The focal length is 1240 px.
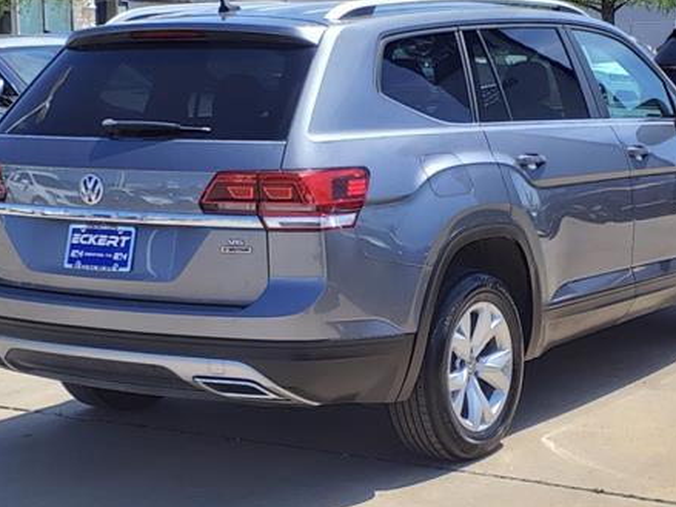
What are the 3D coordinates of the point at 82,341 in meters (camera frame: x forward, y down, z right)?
(4.47, 0.32, -0.92)

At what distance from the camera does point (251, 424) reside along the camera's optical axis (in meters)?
5.57

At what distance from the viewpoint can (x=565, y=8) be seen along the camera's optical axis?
6.00 metres

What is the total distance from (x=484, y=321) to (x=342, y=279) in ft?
2.88

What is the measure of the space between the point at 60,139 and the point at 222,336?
1.07 meters

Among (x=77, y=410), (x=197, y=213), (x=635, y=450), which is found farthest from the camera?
(x=77, y=410)

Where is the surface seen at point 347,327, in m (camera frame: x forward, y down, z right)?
(4.24, 0.25, 0.03)

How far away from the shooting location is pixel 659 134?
6.03 metres

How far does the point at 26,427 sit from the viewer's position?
5.67 meters

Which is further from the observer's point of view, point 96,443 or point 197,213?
point 96,443

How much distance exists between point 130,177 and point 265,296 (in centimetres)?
67

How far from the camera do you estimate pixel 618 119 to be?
5794 millimetres

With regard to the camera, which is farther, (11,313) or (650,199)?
(650,199)

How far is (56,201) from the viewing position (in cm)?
458

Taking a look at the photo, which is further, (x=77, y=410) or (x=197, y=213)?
(x=77, y=410)

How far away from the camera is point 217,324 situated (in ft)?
13.8

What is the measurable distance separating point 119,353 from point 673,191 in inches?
118

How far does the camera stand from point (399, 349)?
4.38m

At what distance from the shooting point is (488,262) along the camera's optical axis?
5.04m

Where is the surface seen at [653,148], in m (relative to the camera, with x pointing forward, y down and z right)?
(5.93, -0.50, 1.52)

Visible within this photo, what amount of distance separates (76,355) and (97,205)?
545 millimetres

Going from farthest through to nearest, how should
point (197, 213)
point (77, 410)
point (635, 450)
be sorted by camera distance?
point (77, 410) > point (635, 450) > point (197, 213)

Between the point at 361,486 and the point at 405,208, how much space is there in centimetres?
111
